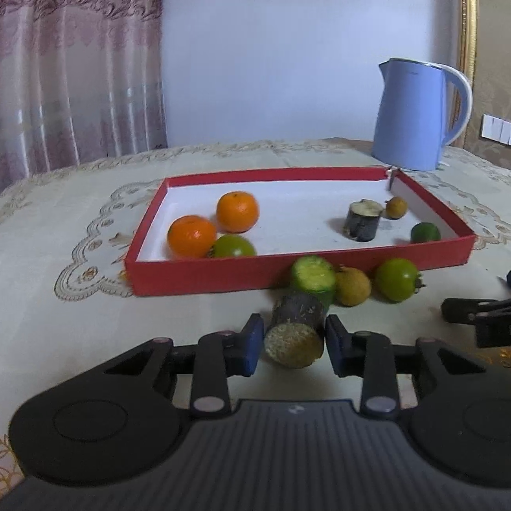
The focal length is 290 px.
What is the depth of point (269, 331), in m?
0.133
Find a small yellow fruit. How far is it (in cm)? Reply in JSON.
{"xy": [353, 282], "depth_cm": 20.5}
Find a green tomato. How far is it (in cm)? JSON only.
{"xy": [396, 279], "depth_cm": 20.8}
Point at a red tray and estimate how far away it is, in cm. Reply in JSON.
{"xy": [304, 204], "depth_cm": 35.1}
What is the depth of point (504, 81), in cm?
73.8
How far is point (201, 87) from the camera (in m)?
1.072
